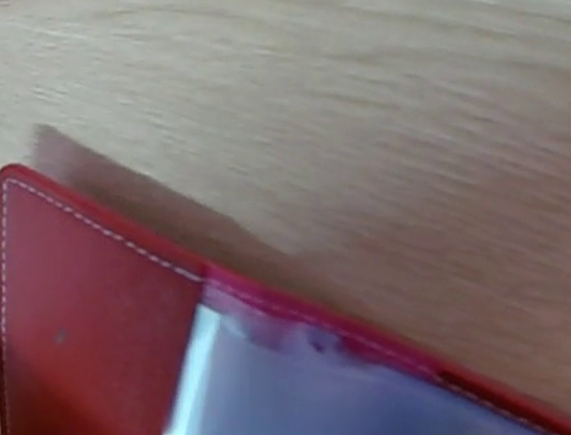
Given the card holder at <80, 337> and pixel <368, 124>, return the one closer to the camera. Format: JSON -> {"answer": "pixel <368, 124>"}
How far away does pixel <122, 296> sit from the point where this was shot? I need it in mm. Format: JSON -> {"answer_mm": 113}
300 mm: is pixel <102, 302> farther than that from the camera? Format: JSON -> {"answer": false}
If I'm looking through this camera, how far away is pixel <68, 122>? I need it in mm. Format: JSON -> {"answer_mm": 126}
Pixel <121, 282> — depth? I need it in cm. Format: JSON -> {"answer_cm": 11.3}
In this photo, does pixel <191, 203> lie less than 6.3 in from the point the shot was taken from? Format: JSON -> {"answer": true}
